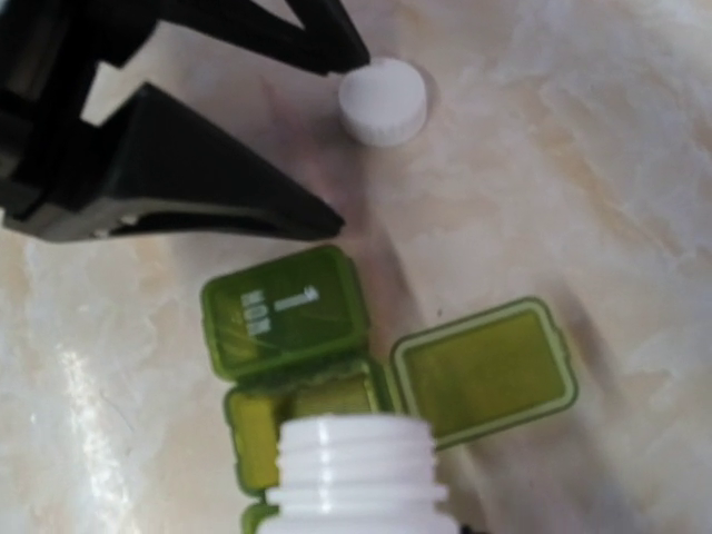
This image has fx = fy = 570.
range to the point at column 452, row 306 = 16.3 centimetres.
farther item, the pill box near column 284, row 315 vs the uncapped white pill bottle near column 356, row 473 = The pill box.
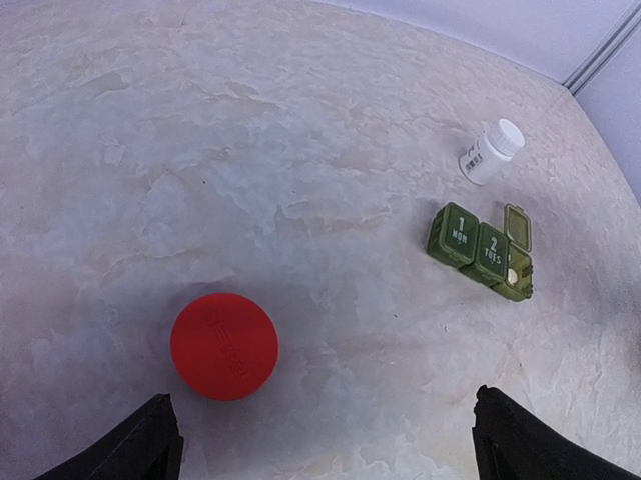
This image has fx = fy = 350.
range to the point at column 251, row 132 = 24.2 centimetres.
farther item, the small white bottle near column 491, row 152 vs the round red cap near column 223, row 346 = The small white bottle.
